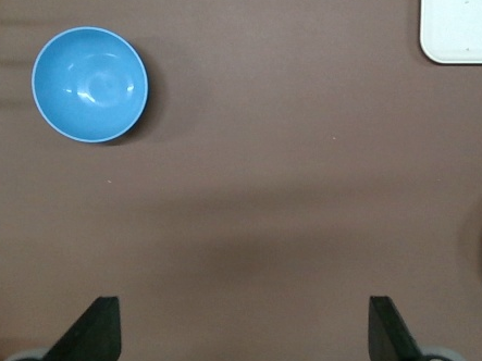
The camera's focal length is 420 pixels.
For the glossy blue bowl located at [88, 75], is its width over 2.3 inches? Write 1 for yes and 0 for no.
1
